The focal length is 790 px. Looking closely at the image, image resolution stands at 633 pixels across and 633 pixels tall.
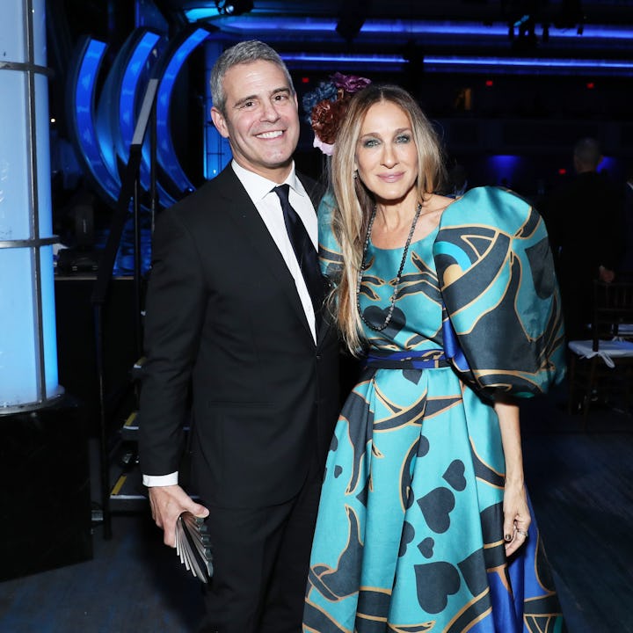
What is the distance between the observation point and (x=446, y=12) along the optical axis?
1083cm

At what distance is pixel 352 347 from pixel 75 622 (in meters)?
1.51

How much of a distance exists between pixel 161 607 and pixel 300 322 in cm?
144

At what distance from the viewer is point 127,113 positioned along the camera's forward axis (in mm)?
7891

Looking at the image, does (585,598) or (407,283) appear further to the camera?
(585,598)

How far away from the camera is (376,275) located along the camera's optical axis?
176 centimetres

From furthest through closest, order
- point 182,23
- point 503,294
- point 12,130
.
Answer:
point 182,23, point 12,130, point 503,294

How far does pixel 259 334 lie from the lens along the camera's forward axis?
68.4 inches

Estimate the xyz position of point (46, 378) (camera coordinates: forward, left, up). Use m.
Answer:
(2.92, 1.00, -0.23)

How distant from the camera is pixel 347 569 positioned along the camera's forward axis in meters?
1.74

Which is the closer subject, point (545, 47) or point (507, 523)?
point (507, 523)

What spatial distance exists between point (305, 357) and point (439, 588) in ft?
1.87

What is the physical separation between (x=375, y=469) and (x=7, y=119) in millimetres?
1824

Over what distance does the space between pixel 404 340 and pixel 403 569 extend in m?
0.49

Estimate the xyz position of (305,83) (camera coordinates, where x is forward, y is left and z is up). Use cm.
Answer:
(1234, 17, 364)

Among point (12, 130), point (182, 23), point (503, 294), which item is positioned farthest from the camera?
point (182, 23)

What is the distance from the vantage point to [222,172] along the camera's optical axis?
1867 mm

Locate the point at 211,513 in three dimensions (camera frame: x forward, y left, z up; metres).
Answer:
(1.80, 0.24, -0.45)

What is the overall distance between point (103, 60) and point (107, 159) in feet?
3.31

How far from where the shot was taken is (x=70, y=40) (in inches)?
283

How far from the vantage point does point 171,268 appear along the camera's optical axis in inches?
67.1

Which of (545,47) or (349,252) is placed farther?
(545,47)

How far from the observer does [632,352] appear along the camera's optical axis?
4754 mm
